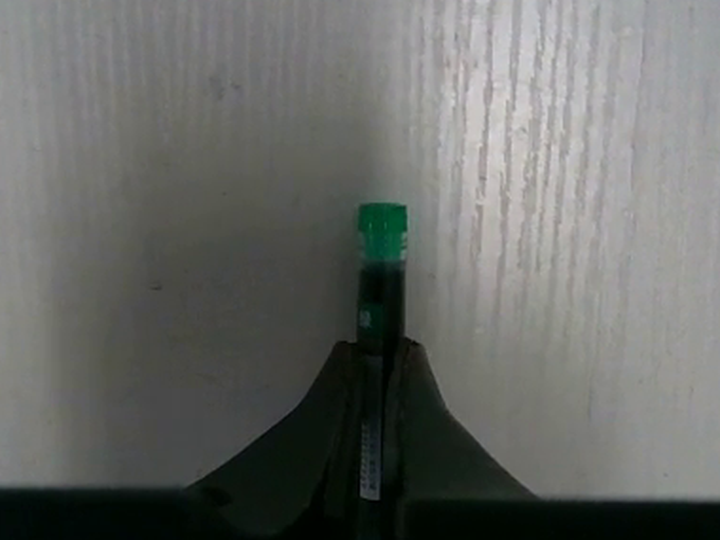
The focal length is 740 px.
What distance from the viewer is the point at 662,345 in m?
0.151

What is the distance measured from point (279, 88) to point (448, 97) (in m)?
0.033

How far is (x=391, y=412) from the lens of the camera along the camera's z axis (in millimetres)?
108

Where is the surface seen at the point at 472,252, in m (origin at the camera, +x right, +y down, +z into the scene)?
(0.023, -0.003, 0.149)

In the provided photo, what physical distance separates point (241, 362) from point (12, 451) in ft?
0.169

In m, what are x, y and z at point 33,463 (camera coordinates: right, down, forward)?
(-0.068, 0.040, 0.158)

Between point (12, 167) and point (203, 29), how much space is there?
0.151 feet

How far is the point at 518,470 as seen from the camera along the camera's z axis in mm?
156

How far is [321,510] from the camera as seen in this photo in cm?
7.1

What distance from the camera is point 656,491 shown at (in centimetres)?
15.6

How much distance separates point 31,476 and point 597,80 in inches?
5.57

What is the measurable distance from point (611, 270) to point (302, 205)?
2.52 inches

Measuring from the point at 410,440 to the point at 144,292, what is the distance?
0.078 m

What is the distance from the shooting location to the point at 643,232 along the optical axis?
14.8 centimetres

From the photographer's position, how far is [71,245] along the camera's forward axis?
151mm

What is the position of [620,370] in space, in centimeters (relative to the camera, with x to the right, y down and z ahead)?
(5.5, 2.1, 15.2)

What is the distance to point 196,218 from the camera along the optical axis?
0.149 metres

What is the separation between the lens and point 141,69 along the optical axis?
145mm
